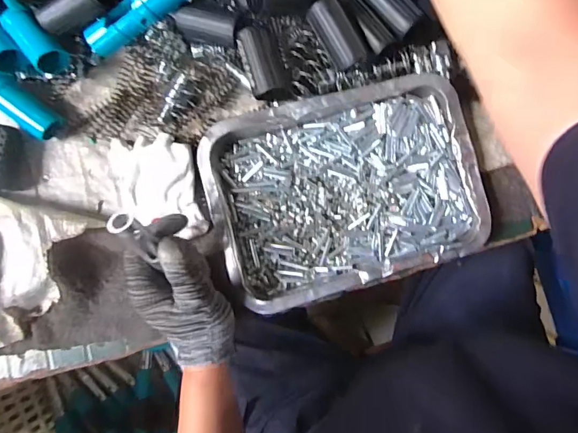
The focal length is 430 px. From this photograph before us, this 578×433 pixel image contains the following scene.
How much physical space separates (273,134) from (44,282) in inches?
10.12

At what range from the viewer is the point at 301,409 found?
0.59 metres

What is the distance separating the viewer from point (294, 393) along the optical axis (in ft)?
2.02

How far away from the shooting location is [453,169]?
41.2 centimetres

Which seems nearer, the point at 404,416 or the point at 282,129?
the point at 404,416

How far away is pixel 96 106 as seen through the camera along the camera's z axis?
1.544ft

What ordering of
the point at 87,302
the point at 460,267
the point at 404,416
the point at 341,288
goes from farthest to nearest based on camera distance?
the point at 460,267, the point at 87,302, the point at 341,288, the point at 404,416

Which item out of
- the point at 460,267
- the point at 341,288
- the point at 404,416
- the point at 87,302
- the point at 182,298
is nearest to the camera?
the point at 404,416

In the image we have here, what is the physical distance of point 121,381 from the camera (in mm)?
1159

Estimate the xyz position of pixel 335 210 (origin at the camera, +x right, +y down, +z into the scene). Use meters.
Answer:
(0.050, -0.007, 0.435)

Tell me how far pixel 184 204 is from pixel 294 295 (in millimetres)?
141

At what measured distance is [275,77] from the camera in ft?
1.29

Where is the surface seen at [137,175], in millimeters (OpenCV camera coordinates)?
(-145, -41, 443)

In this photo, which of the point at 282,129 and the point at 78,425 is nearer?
the point at 282,129

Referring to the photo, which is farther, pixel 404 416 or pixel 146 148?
pixel 146 148

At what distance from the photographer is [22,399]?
1.15 meters

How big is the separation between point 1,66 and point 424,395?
0.49 m

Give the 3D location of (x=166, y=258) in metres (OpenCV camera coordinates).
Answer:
(-0.094, 0.033, 0.357)

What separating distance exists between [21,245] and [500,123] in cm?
43.7

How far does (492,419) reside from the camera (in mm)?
257

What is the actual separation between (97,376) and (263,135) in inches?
38.53

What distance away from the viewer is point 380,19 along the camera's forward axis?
0.39m

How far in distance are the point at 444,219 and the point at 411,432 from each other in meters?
0.20
